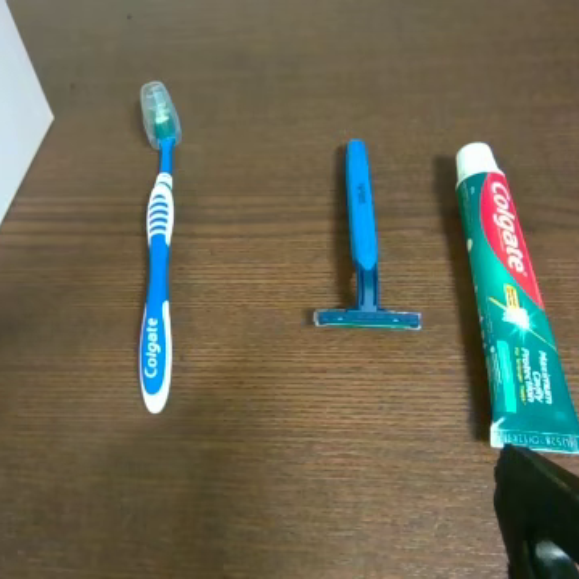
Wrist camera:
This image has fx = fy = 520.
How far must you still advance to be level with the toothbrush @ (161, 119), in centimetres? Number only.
22.7

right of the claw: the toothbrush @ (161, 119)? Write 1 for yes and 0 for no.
0

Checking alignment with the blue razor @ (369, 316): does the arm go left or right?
right

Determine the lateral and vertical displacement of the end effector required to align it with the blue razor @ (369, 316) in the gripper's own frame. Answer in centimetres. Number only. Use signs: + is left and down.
-6.1, 2.9

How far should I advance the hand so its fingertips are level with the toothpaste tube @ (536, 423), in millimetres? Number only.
78

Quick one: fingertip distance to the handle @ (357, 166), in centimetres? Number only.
20.2

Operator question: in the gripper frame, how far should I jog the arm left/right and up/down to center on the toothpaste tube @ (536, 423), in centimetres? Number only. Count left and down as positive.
-11.3, 5.0

